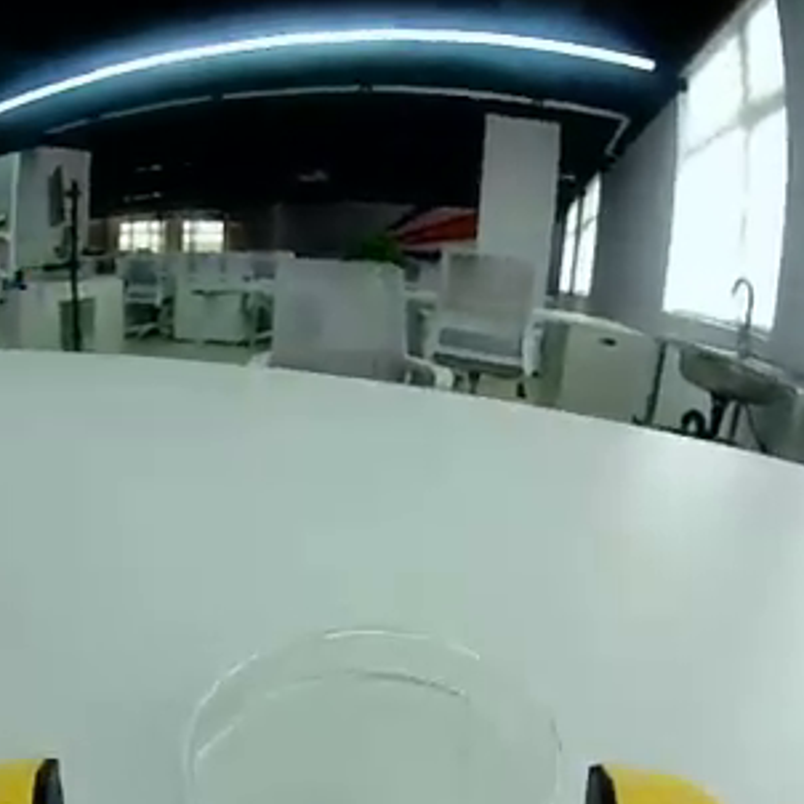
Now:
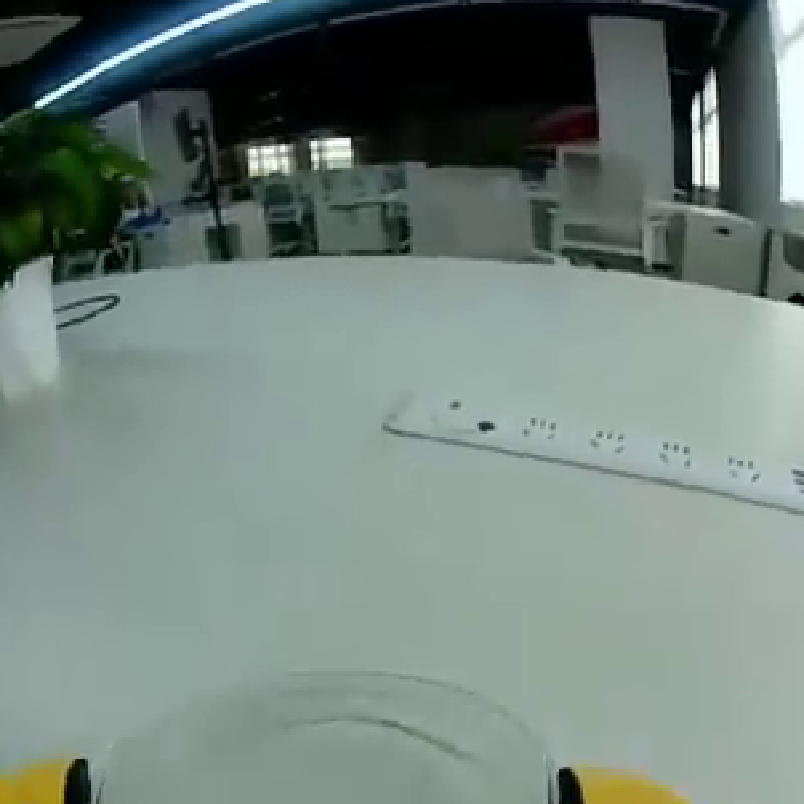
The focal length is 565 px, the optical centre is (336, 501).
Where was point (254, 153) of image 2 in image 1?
[126, 226]
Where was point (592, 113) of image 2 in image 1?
[472, 214]
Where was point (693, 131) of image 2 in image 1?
[567, 238]
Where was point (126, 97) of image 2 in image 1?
[9, 147]
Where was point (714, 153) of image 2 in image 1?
[588, 260]
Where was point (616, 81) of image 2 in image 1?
[502, 182]
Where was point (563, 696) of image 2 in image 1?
out of view
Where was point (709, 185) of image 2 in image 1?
[578, 292]
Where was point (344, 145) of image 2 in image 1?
[215, 229]
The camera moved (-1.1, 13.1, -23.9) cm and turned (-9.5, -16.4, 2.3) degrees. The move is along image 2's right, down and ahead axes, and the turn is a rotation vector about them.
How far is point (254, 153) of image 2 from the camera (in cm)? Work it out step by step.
In image 1: (126, 226)
Lens distortion: too large to triangulate
Depth by eye ≈ 448.0 cm
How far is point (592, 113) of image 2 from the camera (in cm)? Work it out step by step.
In image 1: (472, 214)
Lens distortion: too large to triangulate
Depth by eye ≈ 362.6 cm
